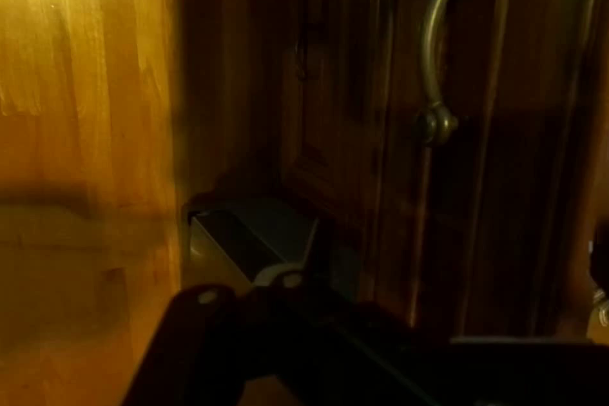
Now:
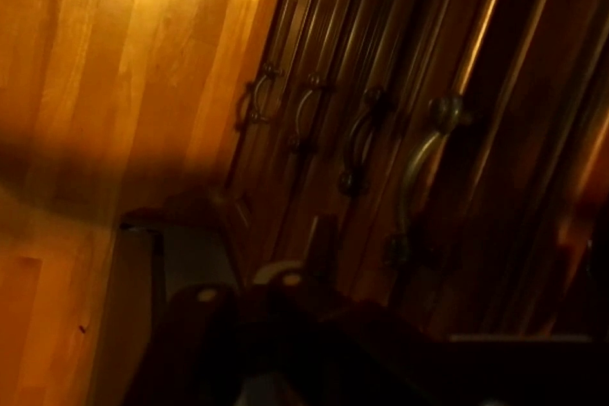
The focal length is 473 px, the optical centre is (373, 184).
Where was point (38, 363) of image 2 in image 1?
hidden
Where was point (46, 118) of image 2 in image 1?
[87, 133]
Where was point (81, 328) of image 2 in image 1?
hidden
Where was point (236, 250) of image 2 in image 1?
[318, 202]
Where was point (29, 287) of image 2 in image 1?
[121, 296]
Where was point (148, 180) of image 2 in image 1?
[196, 167]
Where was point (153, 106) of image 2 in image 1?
[180, 94]
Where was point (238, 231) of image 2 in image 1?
[313, 185]
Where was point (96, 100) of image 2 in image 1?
[127, 103]
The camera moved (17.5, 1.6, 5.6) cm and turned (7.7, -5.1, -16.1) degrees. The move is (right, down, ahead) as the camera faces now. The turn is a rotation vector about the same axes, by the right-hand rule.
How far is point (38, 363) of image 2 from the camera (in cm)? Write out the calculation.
In image 1: hidden, so can't triangulate
Estimated depth: about 94.3 cm
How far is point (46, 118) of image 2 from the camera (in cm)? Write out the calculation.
In image 1: (87, 133)
Lens distortion: small
With the camera's turn undone = (87, 133) rotated by (-7.7, 5.1, 16.1) degrees = (160, 130)
Parallax in x = 160 - 46 = 114 px
Pixels from centre = 160 - 373 = -213 px
Depth = (focal length * move right - pixels from centre * move ahead) / parallax = (473 * 17.5 - (-213) * 5.6) / 114 = (8277.5 - (-1192.8)) / 114 = 9470.3 / 114 = 83.1 cm
